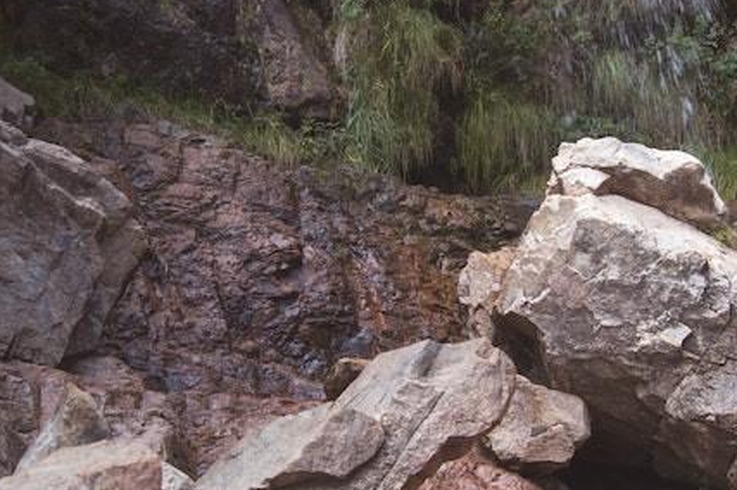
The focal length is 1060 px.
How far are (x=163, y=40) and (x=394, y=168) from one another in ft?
6.12

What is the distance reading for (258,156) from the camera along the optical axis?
6.83m

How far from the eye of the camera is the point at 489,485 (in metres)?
4.64

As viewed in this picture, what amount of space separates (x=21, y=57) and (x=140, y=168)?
54.1 inches

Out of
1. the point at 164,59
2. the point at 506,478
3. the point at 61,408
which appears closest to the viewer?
the point at 61,408

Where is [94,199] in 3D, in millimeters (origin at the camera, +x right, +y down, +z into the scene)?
(-1410, -235, 5477)

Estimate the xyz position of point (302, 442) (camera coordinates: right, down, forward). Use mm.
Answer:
(-217, 655, 3511)

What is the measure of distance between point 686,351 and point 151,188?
3.20 metres

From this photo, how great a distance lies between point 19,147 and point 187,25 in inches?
99.2

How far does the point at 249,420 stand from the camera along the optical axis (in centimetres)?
492

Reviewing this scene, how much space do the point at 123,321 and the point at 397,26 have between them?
3.64 m

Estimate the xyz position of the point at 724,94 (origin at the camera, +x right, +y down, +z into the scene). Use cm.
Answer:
(294, -125, 863)

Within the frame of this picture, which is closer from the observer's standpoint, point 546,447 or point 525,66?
point 546,447

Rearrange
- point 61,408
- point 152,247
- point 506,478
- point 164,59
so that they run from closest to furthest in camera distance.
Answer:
point 61,408 < point 506,478 < point 152,247 < point 164,59

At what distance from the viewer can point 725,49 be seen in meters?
8.82

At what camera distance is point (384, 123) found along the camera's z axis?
302 inches

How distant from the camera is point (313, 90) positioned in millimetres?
7818

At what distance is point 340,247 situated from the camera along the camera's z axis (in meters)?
6.38

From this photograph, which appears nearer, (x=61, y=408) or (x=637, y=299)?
(x=61, y=408)

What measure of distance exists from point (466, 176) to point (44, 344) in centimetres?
406

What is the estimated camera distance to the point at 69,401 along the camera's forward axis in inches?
124

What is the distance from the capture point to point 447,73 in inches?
322

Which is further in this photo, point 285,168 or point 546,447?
point 285,168
